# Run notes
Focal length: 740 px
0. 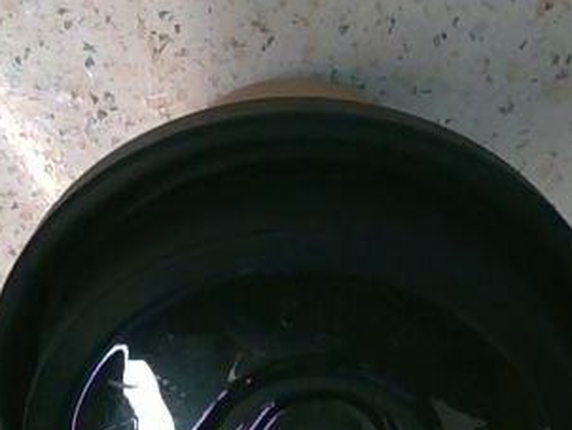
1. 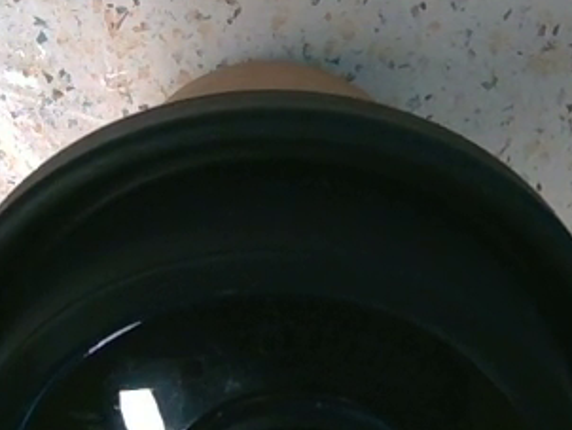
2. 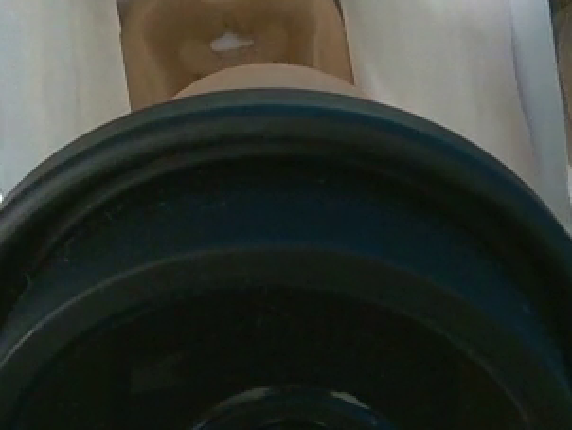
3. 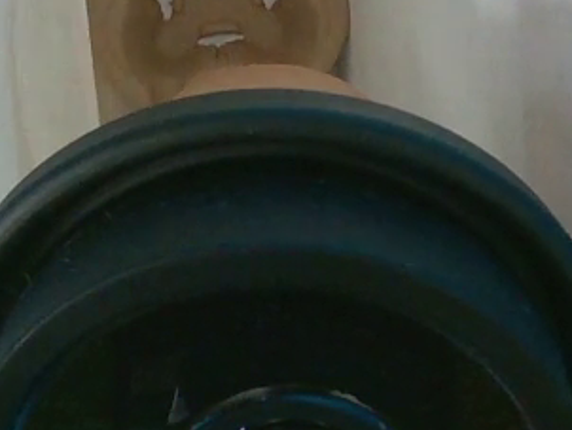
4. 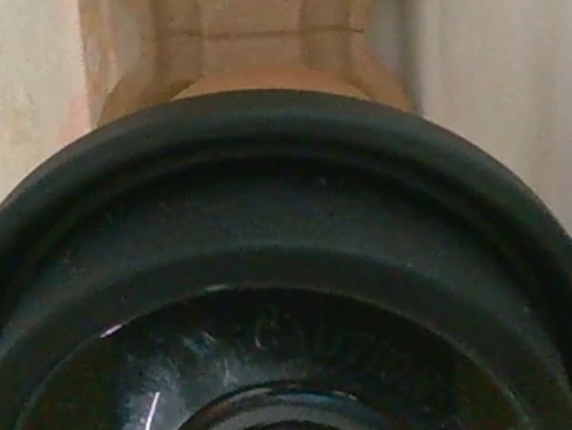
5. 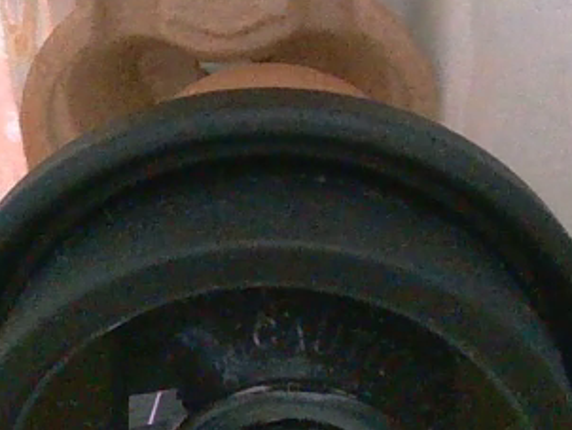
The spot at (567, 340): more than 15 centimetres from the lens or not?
No
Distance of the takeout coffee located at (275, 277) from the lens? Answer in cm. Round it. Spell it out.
Seven centimetres
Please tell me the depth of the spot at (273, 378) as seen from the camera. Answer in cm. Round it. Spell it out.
Eight centimetres
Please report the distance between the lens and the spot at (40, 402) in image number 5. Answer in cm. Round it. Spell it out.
Eight centimetres
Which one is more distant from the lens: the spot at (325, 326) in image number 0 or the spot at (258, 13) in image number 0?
The spot at (258, 13) in image number 0
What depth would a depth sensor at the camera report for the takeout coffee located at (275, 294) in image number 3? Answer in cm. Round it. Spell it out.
Eight centimetres
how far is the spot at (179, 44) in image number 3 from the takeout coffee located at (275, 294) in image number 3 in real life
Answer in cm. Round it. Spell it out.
Twenty-seven centimetres
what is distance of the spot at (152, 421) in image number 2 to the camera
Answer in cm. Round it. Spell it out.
Eight centimetres
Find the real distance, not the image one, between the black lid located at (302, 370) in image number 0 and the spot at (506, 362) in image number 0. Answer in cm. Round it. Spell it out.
Two centimetres
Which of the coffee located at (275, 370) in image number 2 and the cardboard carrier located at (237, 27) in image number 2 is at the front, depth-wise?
The coffee
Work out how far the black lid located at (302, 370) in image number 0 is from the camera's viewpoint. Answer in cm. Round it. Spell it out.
Nine centimetres
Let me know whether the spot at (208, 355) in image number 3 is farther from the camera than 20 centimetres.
No
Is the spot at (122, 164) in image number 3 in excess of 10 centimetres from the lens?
No
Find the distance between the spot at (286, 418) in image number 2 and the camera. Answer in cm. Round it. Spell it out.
Eight centimetres
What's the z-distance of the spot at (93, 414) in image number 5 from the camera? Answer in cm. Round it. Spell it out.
Eight centimetres
